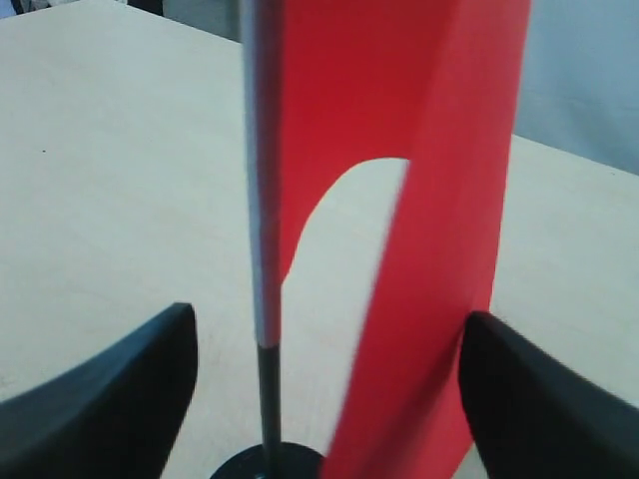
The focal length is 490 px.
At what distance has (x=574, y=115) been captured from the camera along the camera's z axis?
997 mm

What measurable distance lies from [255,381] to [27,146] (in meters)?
0.311

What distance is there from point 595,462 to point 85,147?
0.441 metres

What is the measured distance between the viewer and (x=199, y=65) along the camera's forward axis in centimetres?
57.6

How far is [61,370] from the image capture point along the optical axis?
0.254m

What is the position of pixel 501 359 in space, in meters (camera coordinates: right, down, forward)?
(0.036, 0.027, 0.097)

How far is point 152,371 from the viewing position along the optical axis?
3.62 inches

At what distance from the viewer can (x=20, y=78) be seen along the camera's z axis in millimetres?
529

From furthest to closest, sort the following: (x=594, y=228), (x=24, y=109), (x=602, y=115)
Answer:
(x=602, y=115) → (x=24, y=109) → (x=594, y=228)

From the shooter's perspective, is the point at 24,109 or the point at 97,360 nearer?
the point at 97,360

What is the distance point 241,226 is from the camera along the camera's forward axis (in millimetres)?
351

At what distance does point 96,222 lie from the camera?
34.9 cm

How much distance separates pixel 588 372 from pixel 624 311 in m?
0.061

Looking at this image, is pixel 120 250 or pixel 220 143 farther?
pixel 220 143

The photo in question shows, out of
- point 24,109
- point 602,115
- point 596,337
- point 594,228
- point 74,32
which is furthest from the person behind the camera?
point 602,115

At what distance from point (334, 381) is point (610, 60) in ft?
3.008

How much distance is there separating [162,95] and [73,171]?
0.491ft

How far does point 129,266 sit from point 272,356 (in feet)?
0.770

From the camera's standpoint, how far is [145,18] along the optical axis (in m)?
0.701

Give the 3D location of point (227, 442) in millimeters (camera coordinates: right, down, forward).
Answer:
(-42, 103, 228)

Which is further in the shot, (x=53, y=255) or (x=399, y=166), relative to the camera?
(x=399, y=166)

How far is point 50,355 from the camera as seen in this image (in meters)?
0.262

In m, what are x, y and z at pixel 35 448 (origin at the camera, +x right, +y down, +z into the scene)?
(-0.032, 0.026, 0.057)
